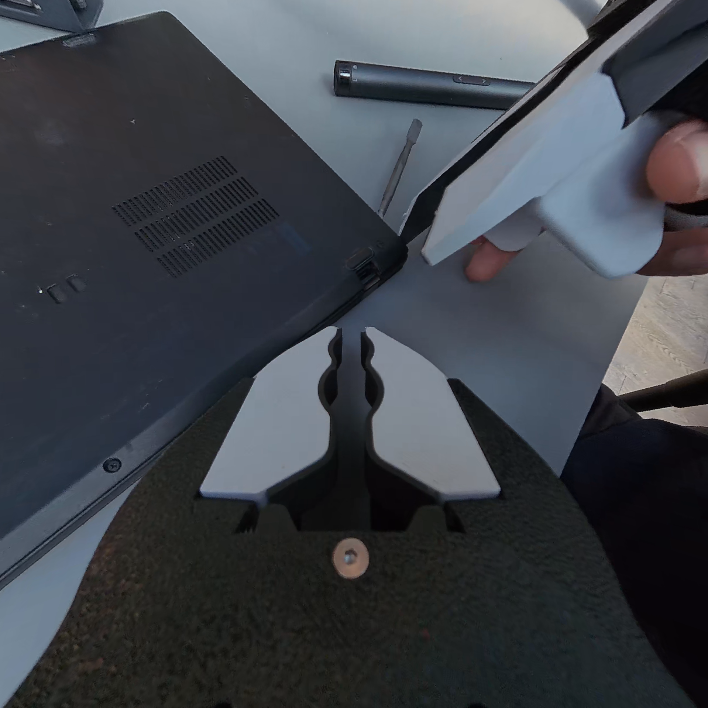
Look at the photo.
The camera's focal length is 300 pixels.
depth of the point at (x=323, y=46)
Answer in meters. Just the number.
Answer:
0.212
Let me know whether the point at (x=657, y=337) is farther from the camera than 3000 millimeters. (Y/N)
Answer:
N.
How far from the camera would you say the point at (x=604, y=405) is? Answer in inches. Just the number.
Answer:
11.7
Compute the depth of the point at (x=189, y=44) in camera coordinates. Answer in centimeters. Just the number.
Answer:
17.1
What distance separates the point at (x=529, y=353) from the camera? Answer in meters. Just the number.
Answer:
0.177
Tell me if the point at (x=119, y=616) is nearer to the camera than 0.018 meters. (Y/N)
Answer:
N.
